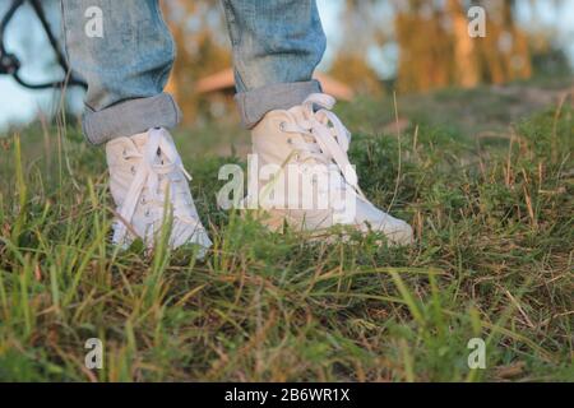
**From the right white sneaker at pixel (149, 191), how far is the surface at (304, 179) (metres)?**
about 0.23 metres

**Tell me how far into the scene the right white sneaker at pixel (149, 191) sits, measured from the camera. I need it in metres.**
about 1.79 metres

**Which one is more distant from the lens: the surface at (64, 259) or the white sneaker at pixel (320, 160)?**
the white sneaker at pixel (320, 160)

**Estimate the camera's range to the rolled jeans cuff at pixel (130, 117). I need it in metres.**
about 1.81 metres

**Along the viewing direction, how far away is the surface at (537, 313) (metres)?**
about 1.76 metres

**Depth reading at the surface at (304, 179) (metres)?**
about 1.86 metres

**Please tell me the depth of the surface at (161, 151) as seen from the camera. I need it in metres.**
about 1.82 metres

